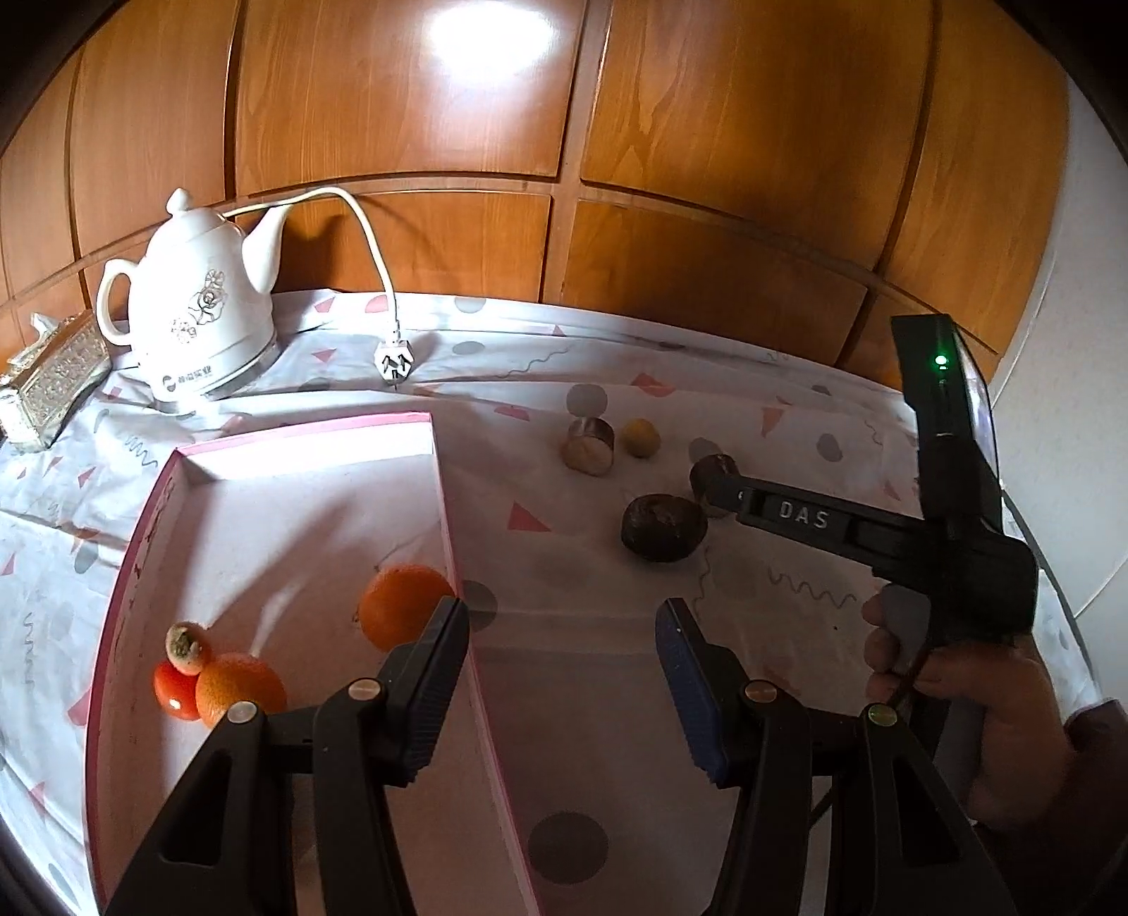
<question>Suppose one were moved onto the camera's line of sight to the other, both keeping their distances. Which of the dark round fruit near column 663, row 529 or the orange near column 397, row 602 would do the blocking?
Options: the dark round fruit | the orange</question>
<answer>the orange</answer>
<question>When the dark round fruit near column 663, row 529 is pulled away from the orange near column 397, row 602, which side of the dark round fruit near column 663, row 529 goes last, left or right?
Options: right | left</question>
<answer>left</answer>
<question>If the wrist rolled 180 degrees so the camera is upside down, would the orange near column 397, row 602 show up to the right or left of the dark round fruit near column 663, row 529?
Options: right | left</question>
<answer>right</answer>
